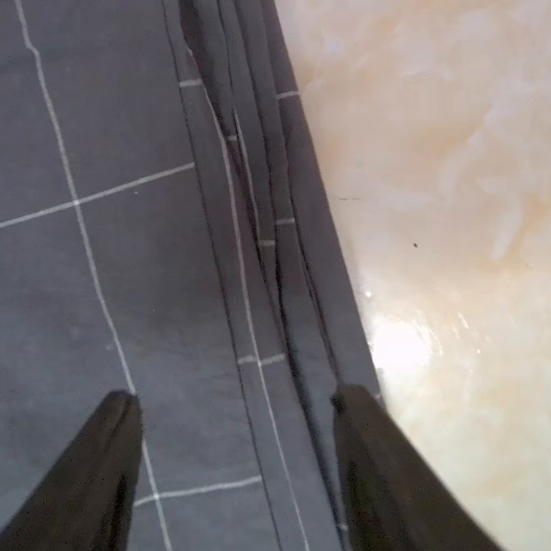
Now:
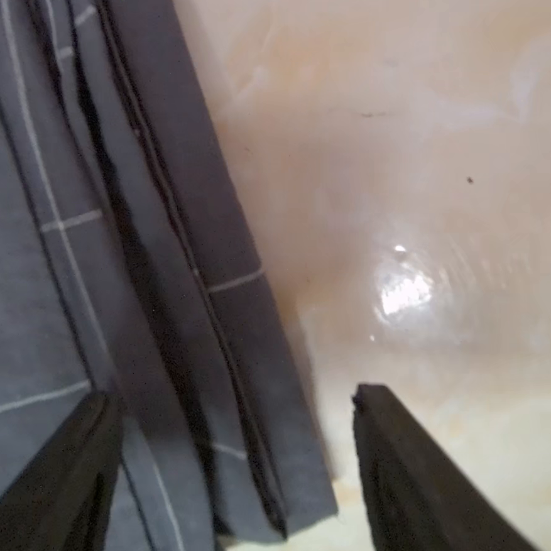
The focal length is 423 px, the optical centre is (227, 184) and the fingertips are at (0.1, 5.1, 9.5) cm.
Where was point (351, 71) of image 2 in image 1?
[332, 169]
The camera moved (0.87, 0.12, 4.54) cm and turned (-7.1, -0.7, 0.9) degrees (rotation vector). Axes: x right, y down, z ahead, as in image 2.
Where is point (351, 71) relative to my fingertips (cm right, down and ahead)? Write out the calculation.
In image 1: (332, 169)
Lens distortion: small, but non-square pixels can throw off triangulation
Estimated depth ~ 10.1 cm
Right of the camera ~ 3.0 cm
Down from the camera ~ -2.5 cm
From the fingertips = (right, down, depth) - fingertips = (3.0, -2.5, 10.1) - (0.1, 5.1, 9.5) = (2.9, -7.6, 0.6) cm
Would closing now pinch that exact spot? no
